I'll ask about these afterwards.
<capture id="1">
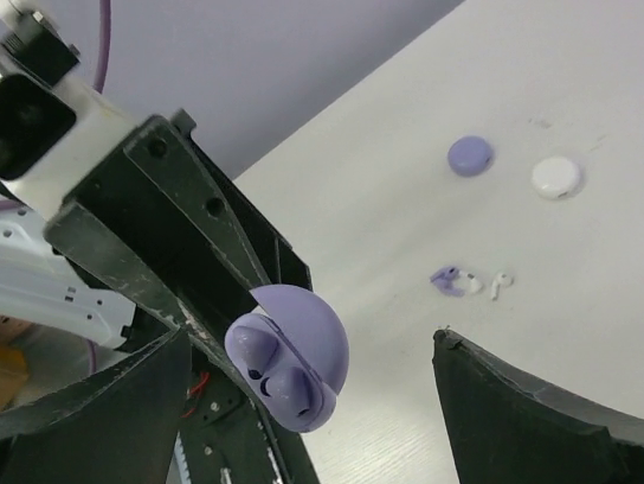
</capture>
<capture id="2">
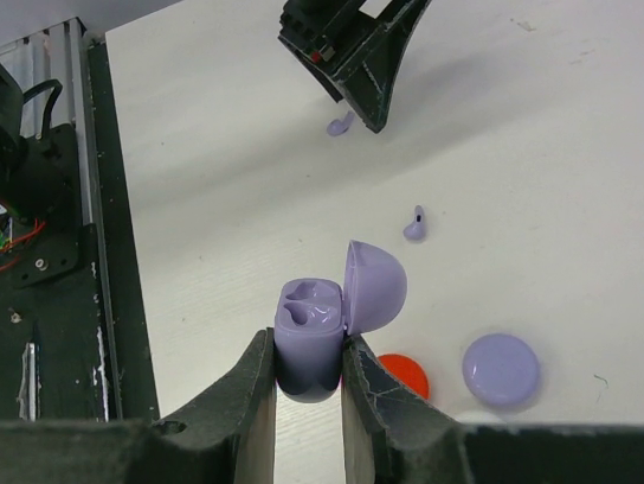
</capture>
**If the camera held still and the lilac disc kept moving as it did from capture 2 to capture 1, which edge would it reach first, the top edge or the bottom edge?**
the top edge

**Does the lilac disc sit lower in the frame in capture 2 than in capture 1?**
yes

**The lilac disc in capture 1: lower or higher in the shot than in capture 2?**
higher

